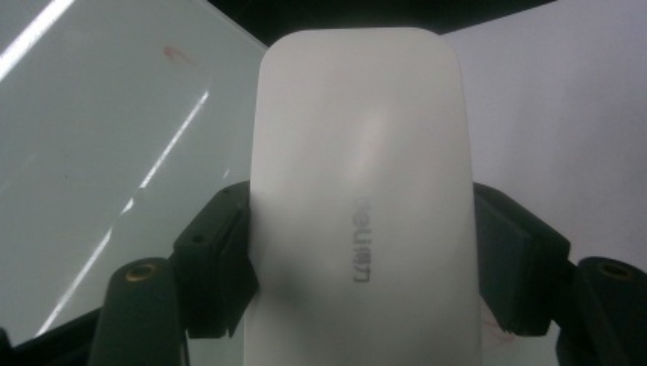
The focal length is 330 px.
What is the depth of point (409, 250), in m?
0.077
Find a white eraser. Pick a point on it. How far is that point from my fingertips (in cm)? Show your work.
Where the fingertips would meet: pixel (351, 205), depth ≈ 11.4 cm
White eraser: pixel (362, 246), depth ≈ 7.9 cm
Forward = object depth − fingertip depth = 7.9 − 11.4 = -3.5 cm
Right of the fingertips ≈ 0.0 cm
Down from the fingertips ≈ 0.7 cm
Straight-line distance = √(forward² + right² + down²) = √((-3.5)² + 0.0² + 0.7²) = 3.6 cm
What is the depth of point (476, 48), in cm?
38.2
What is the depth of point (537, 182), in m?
0.247
